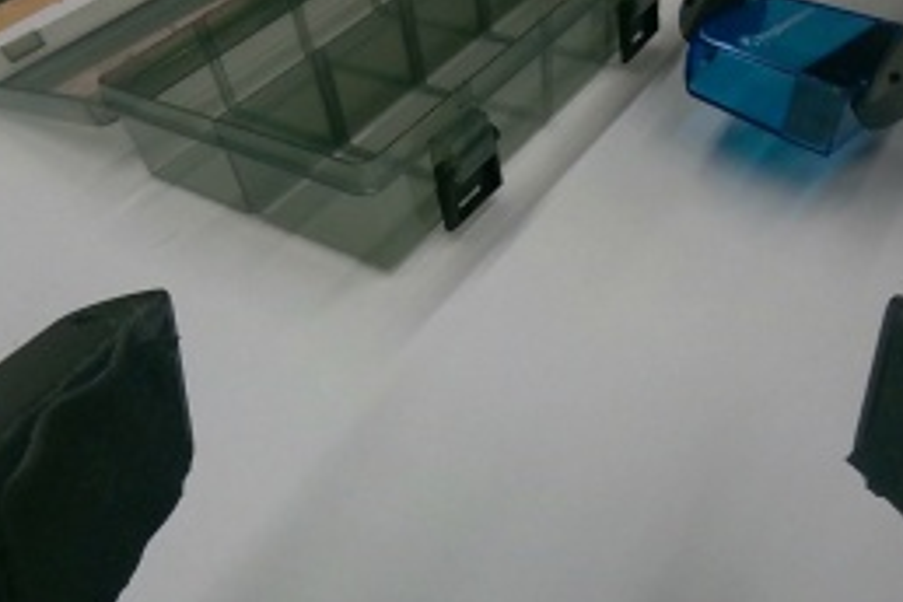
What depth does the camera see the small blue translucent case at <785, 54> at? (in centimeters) Approx. 23.4 cm
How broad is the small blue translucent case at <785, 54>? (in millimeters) Approx. 56 mm
